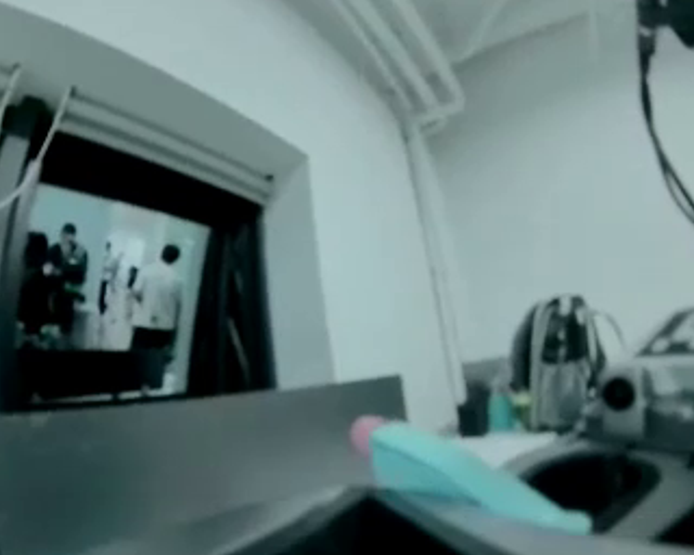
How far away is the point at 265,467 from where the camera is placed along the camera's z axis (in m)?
0.432

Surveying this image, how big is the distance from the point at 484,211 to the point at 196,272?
5.818 feet

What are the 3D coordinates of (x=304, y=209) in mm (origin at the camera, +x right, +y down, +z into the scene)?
(-138, -224, 1071)

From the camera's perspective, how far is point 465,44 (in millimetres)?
2121

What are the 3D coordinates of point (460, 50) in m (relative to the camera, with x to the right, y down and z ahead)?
(0.803, -1.693, 2.143)

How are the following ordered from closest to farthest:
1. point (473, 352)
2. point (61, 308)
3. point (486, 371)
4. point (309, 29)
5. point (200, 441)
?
1. point (200, 441)
2. point (61, 308)
3. point (486, 371)
4. point (309, 29)
5. point (473, 352)

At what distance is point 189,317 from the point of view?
46.78 inches

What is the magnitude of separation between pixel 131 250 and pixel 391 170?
136.2 centimetres

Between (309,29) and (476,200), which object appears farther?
(476,200)

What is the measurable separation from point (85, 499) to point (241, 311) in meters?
0.857

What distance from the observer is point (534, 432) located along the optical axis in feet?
2.654

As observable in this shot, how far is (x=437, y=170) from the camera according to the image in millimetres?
2335

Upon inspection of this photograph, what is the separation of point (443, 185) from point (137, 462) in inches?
92.63

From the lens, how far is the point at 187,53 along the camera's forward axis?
0.773m

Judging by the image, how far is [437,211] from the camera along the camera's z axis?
2.091 m

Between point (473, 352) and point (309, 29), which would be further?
point (473, 352)

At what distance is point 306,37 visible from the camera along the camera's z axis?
4.716ft

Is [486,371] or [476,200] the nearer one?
[486,371]

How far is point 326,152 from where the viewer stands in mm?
1237

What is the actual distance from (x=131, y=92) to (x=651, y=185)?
2.452 meters

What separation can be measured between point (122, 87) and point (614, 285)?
2.305 m

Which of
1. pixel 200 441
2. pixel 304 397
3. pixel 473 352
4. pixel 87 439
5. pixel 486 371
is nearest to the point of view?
pixel 87 439

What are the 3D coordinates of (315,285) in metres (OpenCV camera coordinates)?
(-0.095, 0.022, 0.985)
